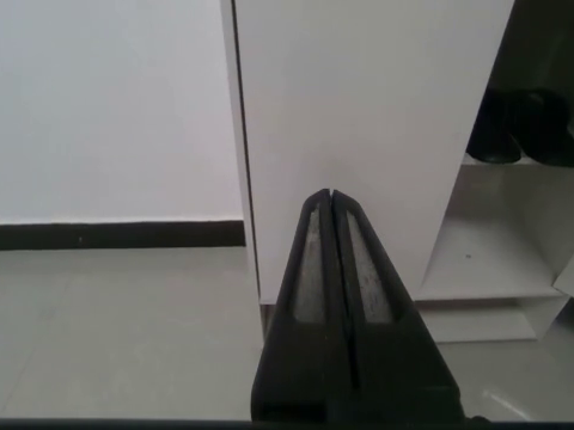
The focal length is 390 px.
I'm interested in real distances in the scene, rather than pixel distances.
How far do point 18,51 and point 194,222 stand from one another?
15.36 inches

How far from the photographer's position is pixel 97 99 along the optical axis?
2.111 ft

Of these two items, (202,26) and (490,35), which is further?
(202,26)

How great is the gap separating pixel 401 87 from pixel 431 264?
355 mm

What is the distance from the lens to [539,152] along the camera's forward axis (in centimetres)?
49.6

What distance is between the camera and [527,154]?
0.507 metres

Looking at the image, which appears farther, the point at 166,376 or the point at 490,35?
the point at 166,376

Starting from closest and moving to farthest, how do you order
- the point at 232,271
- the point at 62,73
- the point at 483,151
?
the point at 483,151 → the point at 62,73 → the point at 232,271

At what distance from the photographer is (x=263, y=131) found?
0.383 metres

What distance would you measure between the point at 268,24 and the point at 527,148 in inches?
15.42

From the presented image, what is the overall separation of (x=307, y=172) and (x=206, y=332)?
406 millimetres

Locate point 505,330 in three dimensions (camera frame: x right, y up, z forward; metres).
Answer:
(0.385, -0.203, 0.674)

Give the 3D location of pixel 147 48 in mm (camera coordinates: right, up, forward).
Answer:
(-207, 249, 594)

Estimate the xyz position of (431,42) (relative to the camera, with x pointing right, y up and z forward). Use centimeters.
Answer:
(12.5, 15.0, 33.8)

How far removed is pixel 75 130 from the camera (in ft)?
2.224

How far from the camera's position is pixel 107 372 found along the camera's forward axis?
0.645 meters

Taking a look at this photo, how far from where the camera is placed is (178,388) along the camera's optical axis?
2.044 feet

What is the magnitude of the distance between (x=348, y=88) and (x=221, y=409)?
50.1 centimetres

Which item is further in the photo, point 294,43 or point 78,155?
point 78,155

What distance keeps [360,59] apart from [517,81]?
1.409ft

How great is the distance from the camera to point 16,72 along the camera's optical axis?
0.616 meters

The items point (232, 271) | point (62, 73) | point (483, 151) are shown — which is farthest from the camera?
point (232, 271)

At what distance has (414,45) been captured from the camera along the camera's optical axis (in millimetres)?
339
